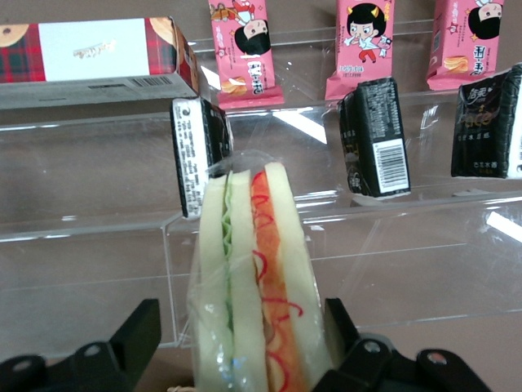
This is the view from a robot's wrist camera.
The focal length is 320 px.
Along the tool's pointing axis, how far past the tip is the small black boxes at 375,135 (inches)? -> 2.2
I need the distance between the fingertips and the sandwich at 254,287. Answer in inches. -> 0.9
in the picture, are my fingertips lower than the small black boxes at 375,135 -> yes
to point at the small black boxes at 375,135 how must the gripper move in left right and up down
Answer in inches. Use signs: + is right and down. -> +3.1, -3.4
